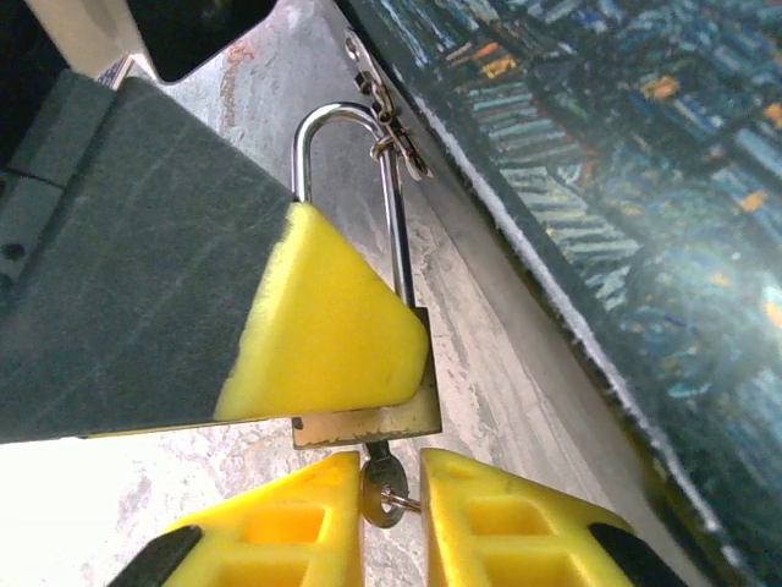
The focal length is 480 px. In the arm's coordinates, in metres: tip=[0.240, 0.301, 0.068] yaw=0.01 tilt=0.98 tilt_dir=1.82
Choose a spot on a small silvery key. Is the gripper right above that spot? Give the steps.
Small silvery key: pixel (383, 489)
Spot straight below the gripper: (400, 475)
Error right in the picture ≈ -0.003 m
Error up in the picture ≈ -0.002 m
Picture right, in the arm's axes = (cos(yaw), sin(yaw)) = (cos(0.01), sin(0.01)) = (1.000, 0.010)
Picture up, in the arm's axes = (-sin(yaw), cos(yaw)) = (-0.010, 1.000)
Move = error right × picture right + error up × picture up = -0.003 × (1.000, 0.010) + (-0.002) × (-0.010, 1.000) = (-0.003, -0.002) m
Goal = tip + move = (0.240, 0.301) + (-0.003, -0.002) = (0.237, 0.299) m
Length of the move = √((-0.003)² + (-0.002)²) = 0.004 m
Lined up (within 0.02 m)? 0.004 < 0.02, so yes
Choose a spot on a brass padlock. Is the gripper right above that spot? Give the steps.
Brass padlock: pixel (365, 423)
Spot straight below the gripper: (400, 475)
Error right in the picture ≈ -0.003 m
Error up in the picture ≈ 0.009 m
Picture right, in the arm's axes = (cos(yaw), sin(yaw)) = (cos(0.01), sin(0.01)) = (1.000, 0.010)
Picture up, in the arm's axes = (-sin(yaw), cos(yaw)) = (-0.010, 1.000)
Move = error right × picture right + error up × picture up = -0.003 × (1.000, 0.010) + 0.009 × (-0.010, 1.000) = (-0.003, 0.009) m
Goal = tip + move = (0.240, 0.301) + (-0.003, 0.009) = (0.237, 0.310) m
Length of the move = √((-0.003)² + 0.009²) = 0.009 m
Lined up (within 0.02 m)? 0.009 < 0.02, so yes
